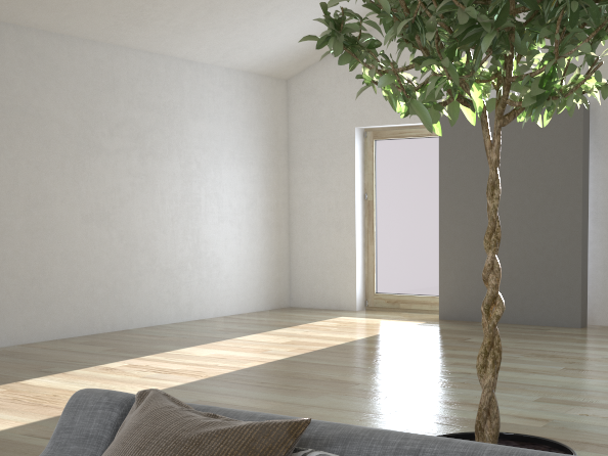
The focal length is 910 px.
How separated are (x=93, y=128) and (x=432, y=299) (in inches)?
160

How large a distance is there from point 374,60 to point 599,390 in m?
4.13

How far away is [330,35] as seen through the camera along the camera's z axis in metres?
2.06

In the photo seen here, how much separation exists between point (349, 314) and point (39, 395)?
4.95 m

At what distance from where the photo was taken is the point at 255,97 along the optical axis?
10796mm

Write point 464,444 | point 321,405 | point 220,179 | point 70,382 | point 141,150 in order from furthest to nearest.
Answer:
point 220,179 → point 141,150 → point 70,382 → point 321,405 → point 464,444

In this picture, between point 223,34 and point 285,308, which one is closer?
point 223,34

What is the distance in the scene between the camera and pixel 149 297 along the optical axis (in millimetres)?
9472

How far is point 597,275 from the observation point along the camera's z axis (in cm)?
892

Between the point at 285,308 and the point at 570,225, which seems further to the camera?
the point at 285,308

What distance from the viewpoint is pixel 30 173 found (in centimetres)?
838

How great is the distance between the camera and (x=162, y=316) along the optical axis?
9.60 m

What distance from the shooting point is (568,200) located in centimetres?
878

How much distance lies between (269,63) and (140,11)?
2.25 m

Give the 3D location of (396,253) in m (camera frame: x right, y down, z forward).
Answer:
(1.09, 0.29, 10.60)

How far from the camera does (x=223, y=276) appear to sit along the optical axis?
10345 millimetres

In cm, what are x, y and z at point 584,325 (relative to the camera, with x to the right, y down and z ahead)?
(280, 97, 880)

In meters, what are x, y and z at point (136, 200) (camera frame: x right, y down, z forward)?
(-1.65, -0.26, 9.35)

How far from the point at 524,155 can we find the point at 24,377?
5.18 meters

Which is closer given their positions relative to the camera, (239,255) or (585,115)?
(585,115)

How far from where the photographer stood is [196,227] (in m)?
10.0

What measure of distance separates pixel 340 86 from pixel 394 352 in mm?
4357

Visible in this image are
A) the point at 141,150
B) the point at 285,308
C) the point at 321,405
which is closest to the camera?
the point at 321,405
